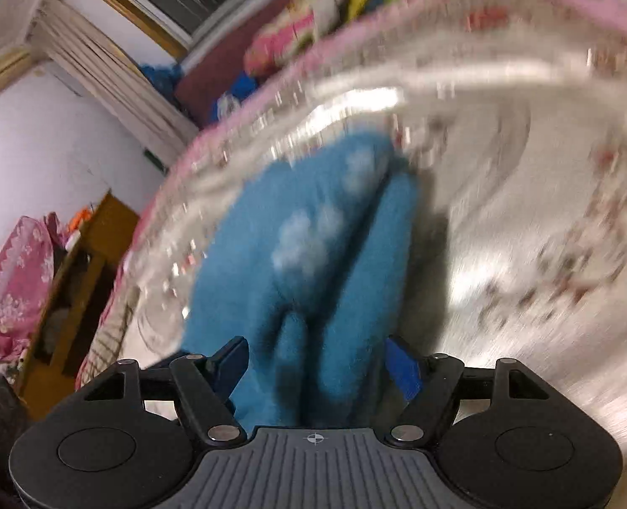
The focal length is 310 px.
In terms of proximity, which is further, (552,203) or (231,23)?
(231,23)

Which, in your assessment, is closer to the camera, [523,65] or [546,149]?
[546,149]

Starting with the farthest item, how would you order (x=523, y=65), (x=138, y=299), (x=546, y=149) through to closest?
1. (x=138, y=299)
2. (x=523, y=65)
3. (x=546, y=149)

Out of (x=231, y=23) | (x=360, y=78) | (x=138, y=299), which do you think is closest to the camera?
(x=360, y=78)

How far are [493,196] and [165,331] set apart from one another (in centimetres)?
45.6

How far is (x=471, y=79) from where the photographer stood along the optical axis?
12.14 inches

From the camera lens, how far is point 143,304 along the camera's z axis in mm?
557

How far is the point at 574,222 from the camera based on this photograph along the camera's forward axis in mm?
146

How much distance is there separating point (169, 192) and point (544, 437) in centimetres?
124.5

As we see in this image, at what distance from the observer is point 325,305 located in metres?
0.167

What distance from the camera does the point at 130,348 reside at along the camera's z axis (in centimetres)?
49.5

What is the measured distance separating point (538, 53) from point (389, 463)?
45.7 cm

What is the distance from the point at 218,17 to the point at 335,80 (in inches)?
75.31

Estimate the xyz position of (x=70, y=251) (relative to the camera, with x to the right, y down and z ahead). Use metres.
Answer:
(-1.208, -0.024, 1.202)

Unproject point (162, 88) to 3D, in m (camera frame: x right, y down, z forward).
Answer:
(-1.178, -1.302, 1.975)

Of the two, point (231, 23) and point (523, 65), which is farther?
point (231, 23)

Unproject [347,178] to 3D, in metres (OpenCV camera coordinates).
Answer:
(0.021, -0.046, 0.184)

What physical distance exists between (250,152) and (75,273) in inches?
48.94

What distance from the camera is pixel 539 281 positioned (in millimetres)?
148

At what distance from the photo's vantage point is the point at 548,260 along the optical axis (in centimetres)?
14.9

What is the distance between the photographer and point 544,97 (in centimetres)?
21.7

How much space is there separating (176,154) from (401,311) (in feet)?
8.088

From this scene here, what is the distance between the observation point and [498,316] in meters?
0.155
